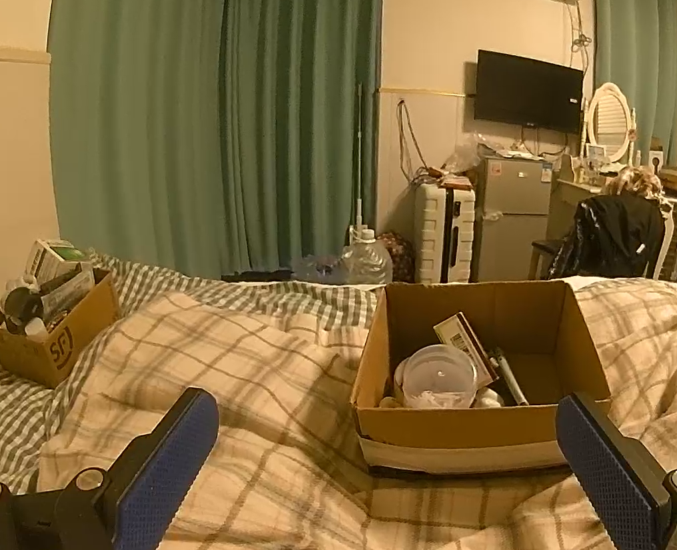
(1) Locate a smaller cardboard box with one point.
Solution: (52, 343)
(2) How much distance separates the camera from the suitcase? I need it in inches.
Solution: around 80.6 inches
